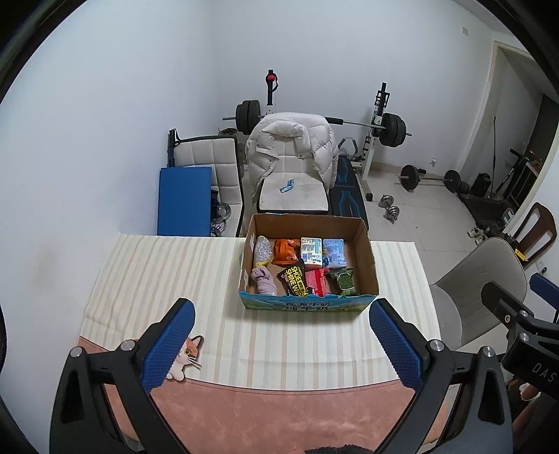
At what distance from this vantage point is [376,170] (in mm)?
2113

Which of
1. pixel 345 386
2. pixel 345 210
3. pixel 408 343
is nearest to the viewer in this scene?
pixel 408 343

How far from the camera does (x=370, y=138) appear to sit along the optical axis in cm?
163.8

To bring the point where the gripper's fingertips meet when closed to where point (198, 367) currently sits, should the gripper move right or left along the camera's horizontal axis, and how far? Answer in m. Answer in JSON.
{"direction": "left", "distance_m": 0.181}

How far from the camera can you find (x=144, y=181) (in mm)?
847

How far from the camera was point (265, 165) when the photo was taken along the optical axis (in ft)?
4.411

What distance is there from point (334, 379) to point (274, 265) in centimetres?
33.9

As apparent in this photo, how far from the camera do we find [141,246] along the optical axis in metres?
0.671

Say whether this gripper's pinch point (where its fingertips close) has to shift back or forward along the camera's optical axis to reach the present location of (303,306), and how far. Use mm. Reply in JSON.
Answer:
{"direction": "forward", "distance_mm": 346}

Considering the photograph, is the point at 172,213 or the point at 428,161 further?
the point at 428,161

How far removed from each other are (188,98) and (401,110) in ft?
6.182

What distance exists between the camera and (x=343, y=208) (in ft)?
5.093

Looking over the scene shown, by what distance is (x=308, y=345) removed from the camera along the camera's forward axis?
0.457m

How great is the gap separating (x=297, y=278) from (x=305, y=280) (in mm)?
22

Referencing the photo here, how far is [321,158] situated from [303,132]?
0.192 metres

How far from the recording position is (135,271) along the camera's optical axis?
0.605m

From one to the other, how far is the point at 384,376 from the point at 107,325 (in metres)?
0.787

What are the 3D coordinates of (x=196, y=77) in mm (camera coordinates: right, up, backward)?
(-532, 1106, -1069)

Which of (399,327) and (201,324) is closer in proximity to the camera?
(399,327)

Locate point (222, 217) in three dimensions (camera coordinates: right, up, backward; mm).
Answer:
(-289, 125, -1132)

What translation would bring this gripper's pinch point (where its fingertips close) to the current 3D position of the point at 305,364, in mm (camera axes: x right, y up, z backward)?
(67, -247, -297)

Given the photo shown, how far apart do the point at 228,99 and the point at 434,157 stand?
2.329 meters

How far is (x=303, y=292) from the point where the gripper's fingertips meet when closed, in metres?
0.391

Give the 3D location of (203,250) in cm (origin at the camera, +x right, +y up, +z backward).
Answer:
(-22.8, -3.2, -65.0)

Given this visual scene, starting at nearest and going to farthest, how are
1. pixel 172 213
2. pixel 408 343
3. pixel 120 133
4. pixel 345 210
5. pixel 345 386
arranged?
pixel 408 343 → pixel 345 386 → pixel 120 133 → pixel 172 213 → pixel 345 210

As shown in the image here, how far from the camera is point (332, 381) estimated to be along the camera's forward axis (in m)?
0.397
